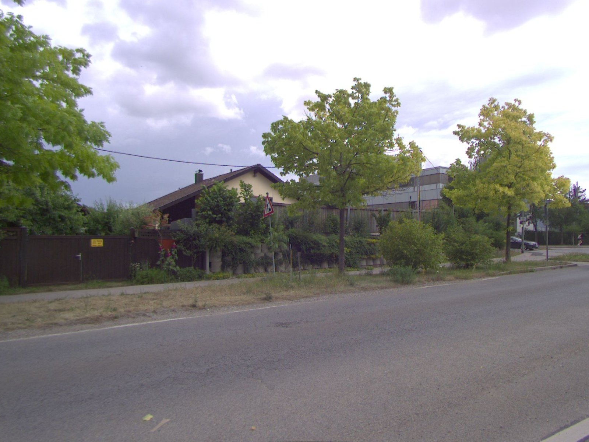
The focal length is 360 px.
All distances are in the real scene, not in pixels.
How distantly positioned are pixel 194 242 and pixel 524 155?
13813 millimetres

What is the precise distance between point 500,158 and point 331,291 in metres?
10.9

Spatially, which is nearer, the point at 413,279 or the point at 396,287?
the point at 396,287

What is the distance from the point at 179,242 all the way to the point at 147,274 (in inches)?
60.5

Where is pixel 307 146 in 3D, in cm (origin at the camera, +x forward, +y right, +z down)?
(1153, 42, -228)

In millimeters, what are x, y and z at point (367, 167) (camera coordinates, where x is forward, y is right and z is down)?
(11160, 2277, -1582)

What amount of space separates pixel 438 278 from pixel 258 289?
565cm

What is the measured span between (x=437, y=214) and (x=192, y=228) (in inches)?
663

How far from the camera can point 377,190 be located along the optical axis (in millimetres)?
11666

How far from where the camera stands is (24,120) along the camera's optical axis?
21.7 feet

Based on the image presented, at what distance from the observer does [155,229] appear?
543 inches

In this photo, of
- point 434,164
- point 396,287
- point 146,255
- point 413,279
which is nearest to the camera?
point 396,287

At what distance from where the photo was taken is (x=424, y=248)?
40.9ft

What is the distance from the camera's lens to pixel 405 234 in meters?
12.9

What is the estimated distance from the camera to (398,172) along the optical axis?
11314 mm

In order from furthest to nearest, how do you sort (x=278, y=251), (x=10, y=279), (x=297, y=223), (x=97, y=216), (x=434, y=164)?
(x=434, y=164)
(x=97, y=216)
(x=297, y=223)
(x=278, y=251)
(x=10, y=279)

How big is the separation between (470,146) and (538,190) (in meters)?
3.55

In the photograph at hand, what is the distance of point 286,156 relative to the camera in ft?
39.1

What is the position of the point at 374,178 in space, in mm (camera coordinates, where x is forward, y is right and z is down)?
(10867, 2425, -1234)

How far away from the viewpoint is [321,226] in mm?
19041

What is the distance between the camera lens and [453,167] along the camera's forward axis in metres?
16.8

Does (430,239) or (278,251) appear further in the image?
(278,251)
